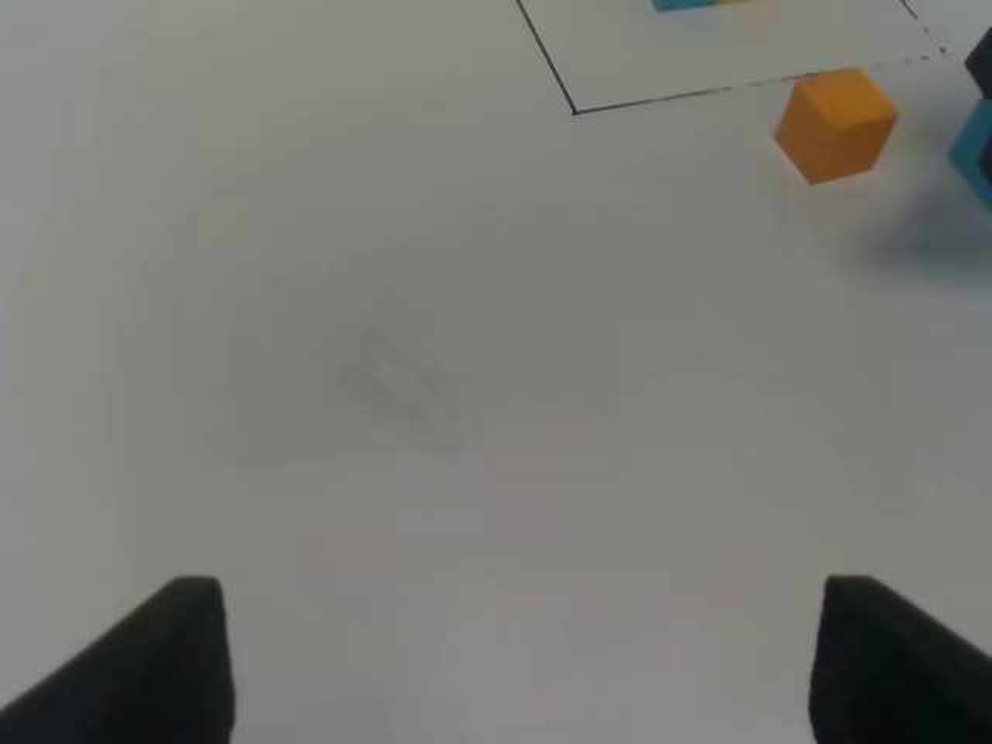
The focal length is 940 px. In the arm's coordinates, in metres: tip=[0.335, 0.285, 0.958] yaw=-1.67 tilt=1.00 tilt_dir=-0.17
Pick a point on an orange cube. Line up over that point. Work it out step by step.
Orange cube: pixel (837, 126)
Spot straight below the gripper: below the image
Error right in the image ≈ 0.185 m
Error up in the image ≈ 0.319 m
Image right, in the arm's axes = (cos(yaw), sin(yaw)) = (cos(-1.67), sin(-1.67)) = (-0.099, -0.995)
Image up, in the arm's axes = (-sin(yaw), cos(yaw)) = (0.995, -0.099)
Move = error right * image right + error up * image up = 0.185 * (-0.099, -0.995) + 0.319 * (0.995, -0.099) = (0.299, -0.216) m
Target = tip + move = (0.335, 0.285) + (0.299, -0.216) = (0.634, 0.069) m
Length of the move = sqrt(0.299^2 + (-0.216)^2) = 0.369 m
Already lined up (within 0.02 m)? 0.369 >= 0.02, so no
